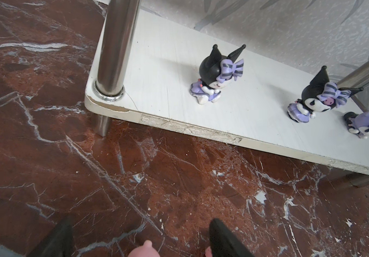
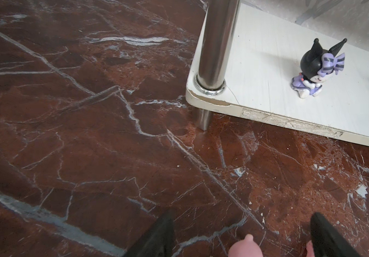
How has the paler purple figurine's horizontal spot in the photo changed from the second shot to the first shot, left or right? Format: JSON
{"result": "left"}
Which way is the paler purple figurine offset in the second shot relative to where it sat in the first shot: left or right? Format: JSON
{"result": "right"}
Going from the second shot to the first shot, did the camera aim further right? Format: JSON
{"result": "yes"}
